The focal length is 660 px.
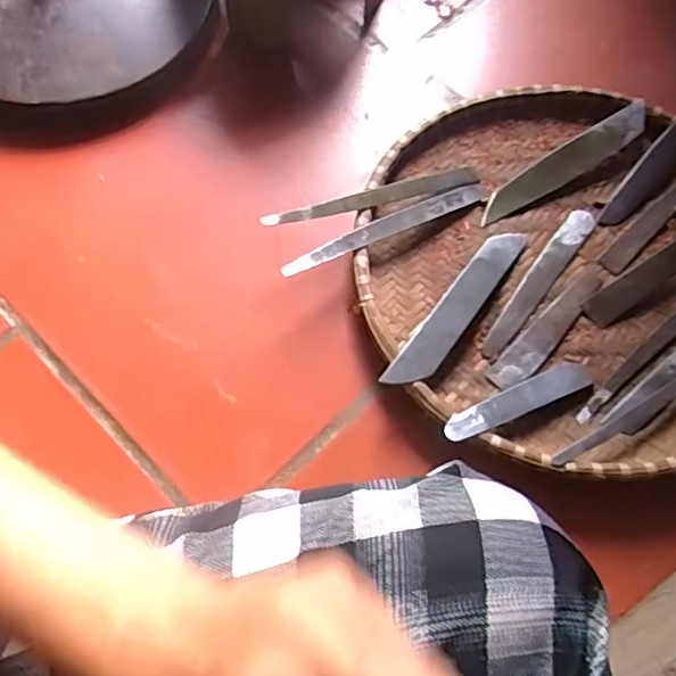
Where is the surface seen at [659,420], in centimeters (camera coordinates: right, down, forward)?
(23.0, 5.9, 47.0)

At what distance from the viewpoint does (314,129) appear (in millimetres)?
586

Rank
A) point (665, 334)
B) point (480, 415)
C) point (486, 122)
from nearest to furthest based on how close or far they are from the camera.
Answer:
point (480, 415), point (665, 334), point (486, 122)

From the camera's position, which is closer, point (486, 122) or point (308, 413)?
point (308, 413)

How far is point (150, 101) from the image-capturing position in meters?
0.574

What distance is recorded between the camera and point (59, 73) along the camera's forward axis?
0.550 metres

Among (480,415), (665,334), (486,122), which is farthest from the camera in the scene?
(486,122)

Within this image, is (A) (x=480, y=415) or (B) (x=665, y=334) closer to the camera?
(A) (x=480, y=415)

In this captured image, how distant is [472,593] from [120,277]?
36.1cm

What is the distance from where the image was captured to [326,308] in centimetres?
51.0

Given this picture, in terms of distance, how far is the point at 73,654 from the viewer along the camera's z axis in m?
0.209

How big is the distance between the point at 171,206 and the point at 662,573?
45.3cm

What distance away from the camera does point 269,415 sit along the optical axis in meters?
0.479

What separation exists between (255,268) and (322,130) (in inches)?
5.92

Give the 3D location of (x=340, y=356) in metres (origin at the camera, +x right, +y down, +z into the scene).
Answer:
(0.002, 0.014, 0.497)

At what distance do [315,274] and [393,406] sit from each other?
12.2 cm

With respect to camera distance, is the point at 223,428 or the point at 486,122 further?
the point at 486,122

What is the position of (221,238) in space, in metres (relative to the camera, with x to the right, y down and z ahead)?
(-0.095, -0.081, 0.534)

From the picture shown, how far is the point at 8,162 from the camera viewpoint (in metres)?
0.561

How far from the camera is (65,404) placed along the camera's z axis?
546mm

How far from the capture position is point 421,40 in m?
0.620

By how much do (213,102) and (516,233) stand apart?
0.944 ft

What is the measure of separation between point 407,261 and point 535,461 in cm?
18.4
